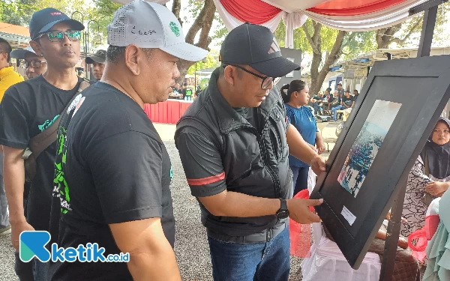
Of the two, the black baseball cap located at (256, 51) and the woman in blue shirt located at (302, 125), the one nearest the camera is the black baseball cap.
Between the black baseball cap located at (256, 51) and the woman in blue shirt located at (302, 125), the distance is 6ft.
Measured from the camera, the eyeglasses located at (264, 79) is 5ft away.
